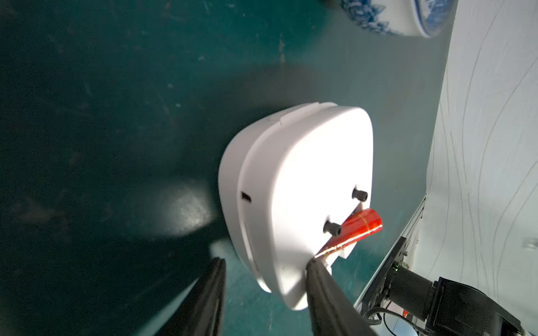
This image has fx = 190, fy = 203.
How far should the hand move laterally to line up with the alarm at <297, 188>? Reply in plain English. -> Should be 12 mm right.
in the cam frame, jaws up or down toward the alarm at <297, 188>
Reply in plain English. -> I'd say up.
